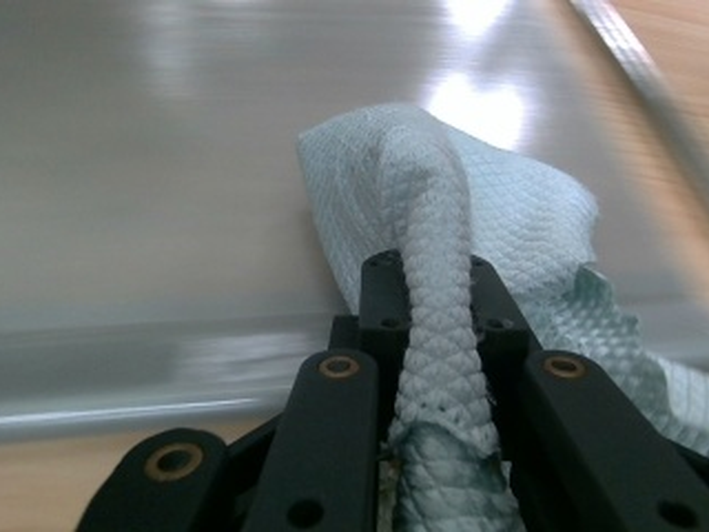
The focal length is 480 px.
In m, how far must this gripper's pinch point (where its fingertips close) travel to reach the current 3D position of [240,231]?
0.058

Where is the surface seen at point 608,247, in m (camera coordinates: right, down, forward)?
(0.080, -0.006, 0.147)

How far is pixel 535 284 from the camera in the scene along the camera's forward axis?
10.2cm

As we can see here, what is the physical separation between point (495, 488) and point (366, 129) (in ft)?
0.250

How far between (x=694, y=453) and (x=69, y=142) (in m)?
0.173

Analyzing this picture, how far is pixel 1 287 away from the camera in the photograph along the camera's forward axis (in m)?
0.125

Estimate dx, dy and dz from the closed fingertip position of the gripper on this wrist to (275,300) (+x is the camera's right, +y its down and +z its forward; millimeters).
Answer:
(-36, 3, 16)

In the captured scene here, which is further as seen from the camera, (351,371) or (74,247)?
(74,247)

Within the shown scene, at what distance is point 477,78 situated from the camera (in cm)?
19.1

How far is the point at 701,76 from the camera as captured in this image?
20.9cm

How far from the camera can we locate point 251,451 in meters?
0.065

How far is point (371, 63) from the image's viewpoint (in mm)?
191

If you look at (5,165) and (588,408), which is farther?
(5,165)

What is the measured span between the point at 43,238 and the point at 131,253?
24 mm

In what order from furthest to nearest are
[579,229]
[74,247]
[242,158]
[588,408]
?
1. [242,158]
2. [74,247]
3. [579,229]
4. [588,408]

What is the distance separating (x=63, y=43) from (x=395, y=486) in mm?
195

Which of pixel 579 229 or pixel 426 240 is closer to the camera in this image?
pixel 426 240

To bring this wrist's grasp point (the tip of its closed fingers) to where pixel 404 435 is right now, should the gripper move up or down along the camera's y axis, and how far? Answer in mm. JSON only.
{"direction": "down", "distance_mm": 19}

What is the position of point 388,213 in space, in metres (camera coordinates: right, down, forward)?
(0.007, -0.011, 0.098)

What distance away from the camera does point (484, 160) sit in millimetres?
117

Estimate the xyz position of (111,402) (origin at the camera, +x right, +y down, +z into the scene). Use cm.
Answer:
(-5.4, 3.0, 11.0)

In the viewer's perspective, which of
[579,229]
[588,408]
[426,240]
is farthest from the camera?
[579,229]

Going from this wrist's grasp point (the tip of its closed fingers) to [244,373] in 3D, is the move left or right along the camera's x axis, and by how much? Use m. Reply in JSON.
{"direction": "left", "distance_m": 0.042}

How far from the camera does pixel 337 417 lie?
0.060 metres

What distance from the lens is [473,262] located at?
0.095 m

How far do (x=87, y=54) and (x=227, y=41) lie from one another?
0.162 ft

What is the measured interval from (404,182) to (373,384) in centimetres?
4.5
